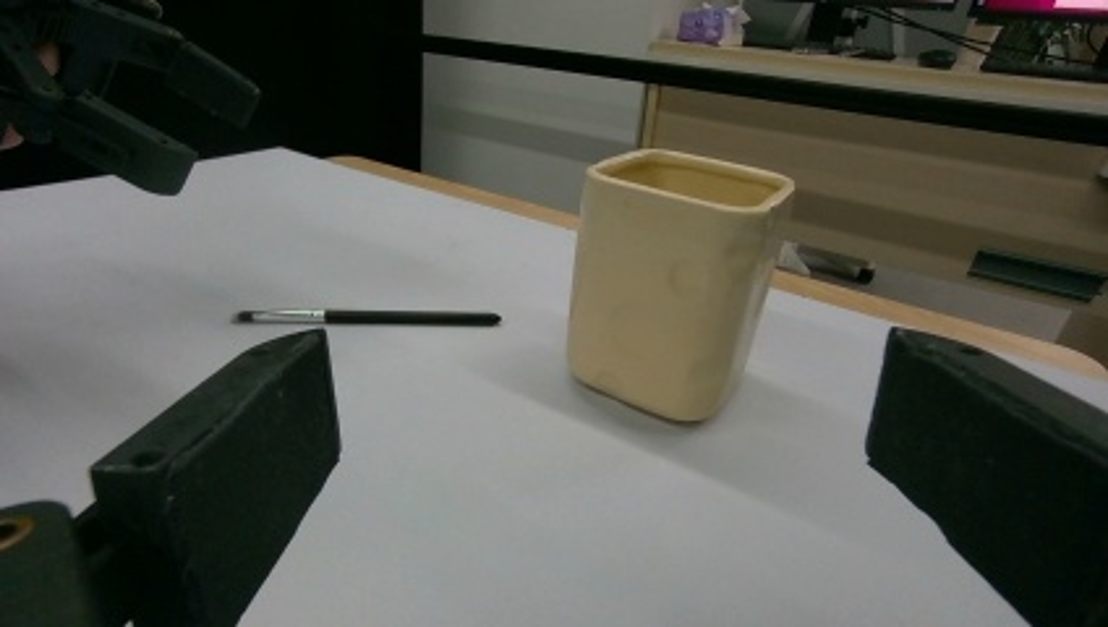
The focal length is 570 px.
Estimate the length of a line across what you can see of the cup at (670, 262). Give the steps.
Physical span ≈ 13.0 cm
Opposite edges: (635, 405), (697, 156)
Span in pixels = √((697 − 635)² + (405 − 156)²) = 257 px
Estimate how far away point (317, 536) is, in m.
0.200
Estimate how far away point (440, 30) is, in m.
1.660
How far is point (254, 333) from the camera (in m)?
0.316
